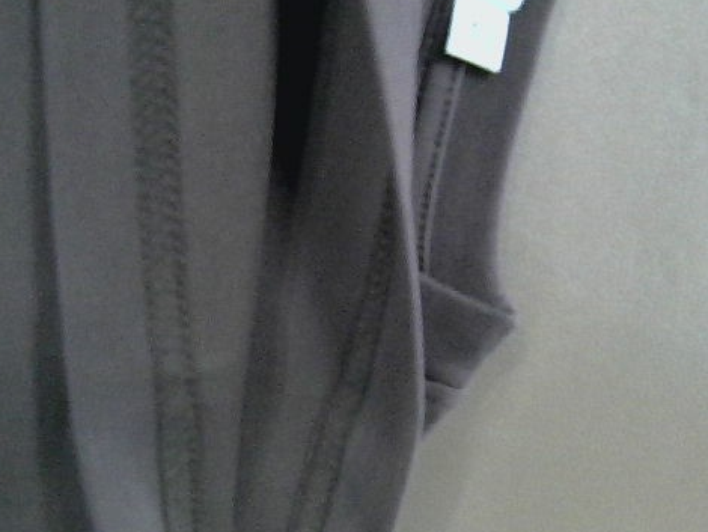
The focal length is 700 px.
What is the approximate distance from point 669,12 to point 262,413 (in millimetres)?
115

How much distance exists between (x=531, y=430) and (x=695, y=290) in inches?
1.91

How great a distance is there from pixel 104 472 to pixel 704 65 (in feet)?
0.480

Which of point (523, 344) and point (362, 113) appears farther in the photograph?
point (523, 344)

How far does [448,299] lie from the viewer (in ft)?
0.448

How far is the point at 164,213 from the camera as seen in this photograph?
0.422 feet

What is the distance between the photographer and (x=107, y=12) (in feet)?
0.396

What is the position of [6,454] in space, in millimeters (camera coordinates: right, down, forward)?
(-65, 35, 127)

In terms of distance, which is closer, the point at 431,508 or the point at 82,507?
the point at 82,507

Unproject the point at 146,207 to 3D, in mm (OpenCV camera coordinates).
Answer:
(-38, -11, 128)

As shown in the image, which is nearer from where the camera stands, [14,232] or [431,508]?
[14,232]

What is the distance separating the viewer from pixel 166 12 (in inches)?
4.83

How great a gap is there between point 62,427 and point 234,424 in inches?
1.27

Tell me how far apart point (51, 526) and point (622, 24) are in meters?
0.149

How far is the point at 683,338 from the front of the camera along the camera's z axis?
16.0 cm

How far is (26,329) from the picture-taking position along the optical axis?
0.126 metres

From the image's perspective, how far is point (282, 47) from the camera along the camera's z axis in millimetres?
128

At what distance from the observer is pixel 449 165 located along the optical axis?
0.444 ft

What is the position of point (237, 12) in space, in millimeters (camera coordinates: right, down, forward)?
(-21, -45, 125)

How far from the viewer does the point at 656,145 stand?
148 millimetres
